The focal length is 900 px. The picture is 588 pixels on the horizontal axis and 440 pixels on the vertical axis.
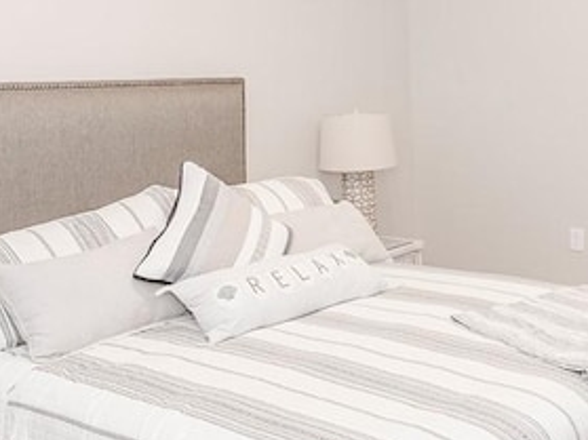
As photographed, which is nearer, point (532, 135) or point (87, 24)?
point (87, 24)

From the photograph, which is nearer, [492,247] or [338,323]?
[338,323]

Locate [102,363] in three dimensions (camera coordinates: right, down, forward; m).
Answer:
(-0.49, 0.36, 2.43)

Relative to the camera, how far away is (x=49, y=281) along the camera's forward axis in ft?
8.50

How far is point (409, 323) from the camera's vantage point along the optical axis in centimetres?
260

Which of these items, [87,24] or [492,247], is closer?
[87,24]

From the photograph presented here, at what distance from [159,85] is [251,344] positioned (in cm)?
137

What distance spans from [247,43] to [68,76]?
90 centimetres

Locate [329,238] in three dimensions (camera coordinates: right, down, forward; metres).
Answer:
(0.13, 0.06, 3.22)

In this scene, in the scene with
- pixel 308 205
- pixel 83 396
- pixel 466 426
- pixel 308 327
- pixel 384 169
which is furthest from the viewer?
pixel 384 169

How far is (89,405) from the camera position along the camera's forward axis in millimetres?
2198

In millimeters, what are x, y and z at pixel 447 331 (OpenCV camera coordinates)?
(425, 306, 2496)

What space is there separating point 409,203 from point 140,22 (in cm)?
201

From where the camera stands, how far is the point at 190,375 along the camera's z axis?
2.28m

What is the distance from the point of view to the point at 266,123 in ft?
13.6

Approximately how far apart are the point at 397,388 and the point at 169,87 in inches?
72.4

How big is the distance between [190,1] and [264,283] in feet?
5.08

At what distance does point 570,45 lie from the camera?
168 inches

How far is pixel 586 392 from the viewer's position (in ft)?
6.84

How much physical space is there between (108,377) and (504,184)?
2808mm

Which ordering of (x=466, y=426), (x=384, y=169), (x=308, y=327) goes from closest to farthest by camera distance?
(x=466, y=426) < (x=308, y=327) < (x=384, y=169)

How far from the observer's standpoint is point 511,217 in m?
4.59

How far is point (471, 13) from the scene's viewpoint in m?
4.60
